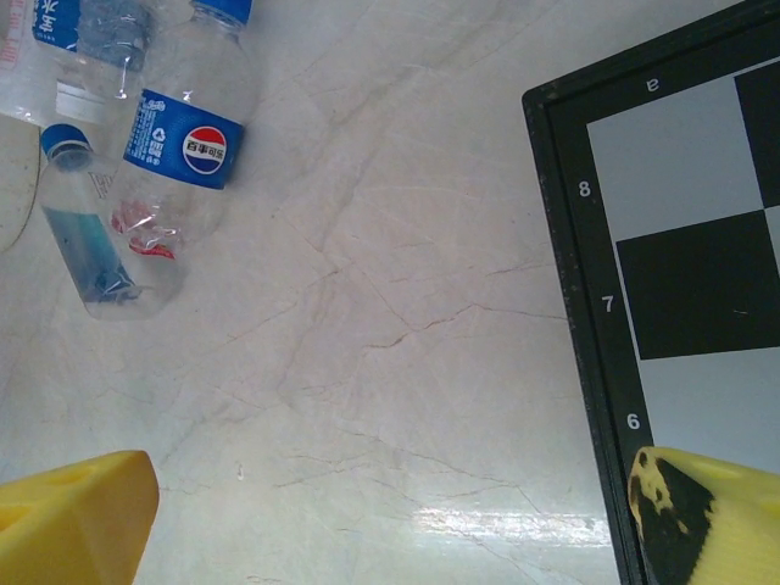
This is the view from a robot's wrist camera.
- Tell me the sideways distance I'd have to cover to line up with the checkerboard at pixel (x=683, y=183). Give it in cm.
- right by 9.0 cm
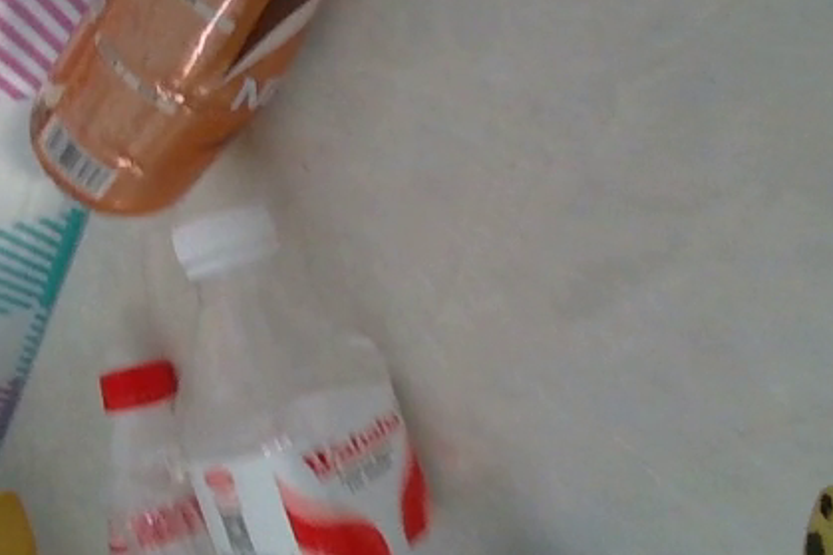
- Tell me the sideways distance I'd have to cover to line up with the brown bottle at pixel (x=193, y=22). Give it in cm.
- left by 5.9 cm
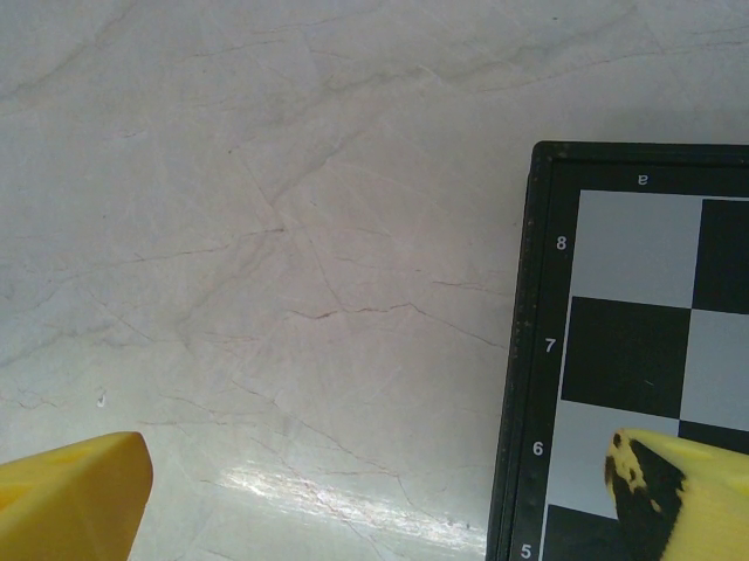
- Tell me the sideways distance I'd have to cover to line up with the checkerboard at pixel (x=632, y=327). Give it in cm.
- right by 9.4 cm
